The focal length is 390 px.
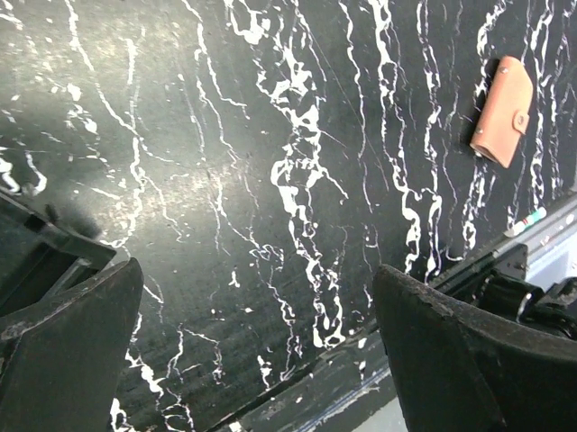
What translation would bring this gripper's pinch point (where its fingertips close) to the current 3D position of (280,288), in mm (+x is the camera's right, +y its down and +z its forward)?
(6, 48, 210)

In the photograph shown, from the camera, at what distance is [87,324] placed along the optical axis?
0.100 metres

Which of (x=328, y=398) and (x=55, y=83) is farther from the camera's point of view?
(x=328, y=398)

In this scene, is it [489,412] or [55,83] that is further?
[55,83]

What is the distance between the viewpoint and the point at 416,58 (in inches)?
15.30

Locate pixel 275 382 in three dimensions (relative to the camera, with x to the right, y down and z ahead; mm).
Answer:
(-13, 165, 384)

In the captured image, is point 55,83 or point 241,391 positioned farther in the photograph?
point 241,391

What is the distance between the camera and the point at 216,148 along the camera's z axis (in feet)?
0.956

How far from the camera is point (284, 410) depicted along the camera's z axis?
0.403 m

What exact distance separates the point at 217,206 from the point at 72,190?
0.343 ft

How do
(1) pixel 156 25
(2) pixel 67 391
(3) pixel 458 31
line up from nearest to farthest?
1. (2) pixel 67 391
2. (1) pixel 156 25
3. (3) pixel 458 31

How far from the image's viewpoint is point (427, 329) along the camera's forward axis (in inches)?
4.00

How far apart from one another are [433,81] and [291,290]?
257 mm

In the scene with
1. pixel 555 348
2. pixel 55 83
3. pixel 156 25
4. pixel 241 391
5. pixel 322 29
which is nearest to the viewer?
pixel 555 348

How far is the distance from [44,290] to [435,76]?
39.6cm

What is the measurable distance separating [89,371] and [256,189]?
229 mm

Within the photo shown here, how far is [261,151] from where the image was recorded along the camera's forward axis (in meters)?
0.314

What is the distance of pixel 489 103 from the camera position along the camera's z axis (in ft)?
1.493

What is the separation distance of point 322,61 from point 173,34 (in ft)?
0.417

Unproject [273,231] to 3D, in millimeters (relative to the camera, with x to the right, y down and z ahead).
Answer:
(-13, 14, 339)

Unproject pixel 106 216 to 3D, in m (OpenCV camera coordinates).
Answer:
(-0.124, 0.000, 0.257)

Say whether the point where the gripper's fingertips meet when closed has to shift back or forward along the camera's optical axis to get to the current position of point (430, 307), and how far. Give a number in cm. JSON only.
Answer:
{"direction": "back", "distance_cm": 4.7}

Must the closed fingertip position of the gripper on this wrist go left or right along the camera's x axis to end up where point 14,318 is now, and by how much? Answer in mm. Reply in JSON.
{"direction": "left", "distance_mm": 50}

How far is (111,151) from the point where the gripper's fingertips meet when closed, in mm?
157

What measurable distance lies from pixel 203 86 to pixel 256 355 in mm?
242

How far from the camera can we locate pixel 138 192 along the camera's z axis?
265 mm

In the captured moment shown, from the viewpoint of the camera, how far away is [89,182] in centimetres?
24.6
